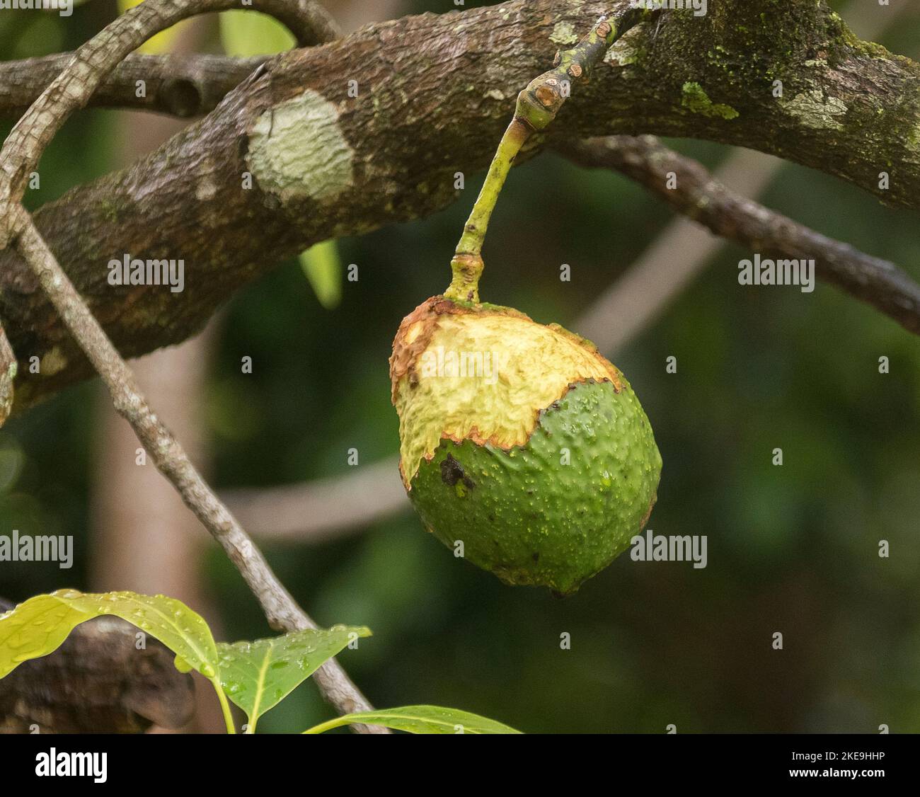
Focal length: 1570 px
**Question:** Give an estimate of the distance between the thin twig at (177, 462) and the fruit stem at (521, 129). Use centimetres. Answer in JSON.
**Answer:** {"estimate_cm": 16.3}

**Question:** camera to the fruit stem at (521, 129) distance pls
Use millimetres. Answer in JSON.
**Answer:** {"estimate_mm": 489}

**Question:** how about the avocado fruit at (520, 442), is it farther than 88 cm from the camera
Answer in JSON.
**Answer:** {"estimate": false}

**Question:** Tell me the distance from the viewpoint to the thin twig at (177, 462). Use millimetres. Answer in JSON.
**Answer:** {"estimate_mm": 534}

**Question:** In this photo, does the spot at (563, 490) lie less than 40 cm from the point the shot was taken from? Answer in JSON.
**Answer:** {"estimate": false}

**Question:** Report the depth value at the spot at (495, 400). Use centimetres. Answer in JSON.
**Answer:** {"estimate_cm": 50.4}

